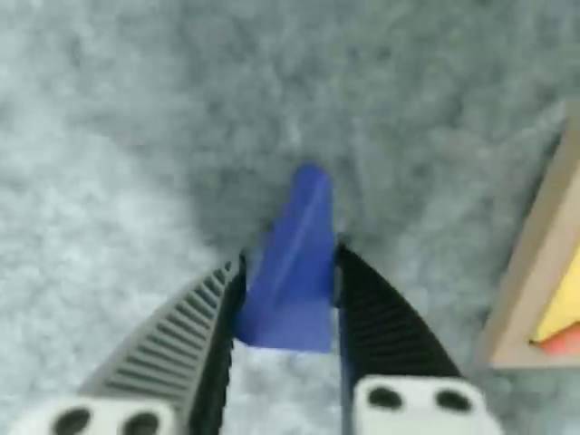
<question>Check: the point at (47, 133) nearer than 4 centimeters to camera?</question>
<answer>no</answer>
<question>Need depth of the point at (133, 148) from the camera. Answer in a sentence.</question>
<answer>Relative to the camera, the point at (133, 148) sits at a depth of 9.1 centimeters.</answer>
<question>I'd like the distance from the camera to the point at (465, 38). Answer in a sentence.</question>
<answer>The picture puts the point at (465, 38) at a depth of 8.2 centimeters.</answer>
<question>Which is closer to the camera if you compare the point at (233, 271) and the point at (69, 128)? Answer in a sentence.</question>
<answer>Of the two, the point at (233, 271) and the point at (69, 128), the one nearest the camera is the point at (69, 128).</answer>
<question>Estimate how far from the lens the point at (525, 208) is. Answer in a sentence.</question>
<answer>From where the picture was taken, the point at (525, 208) is about 10.5 centimeters away.</answer>
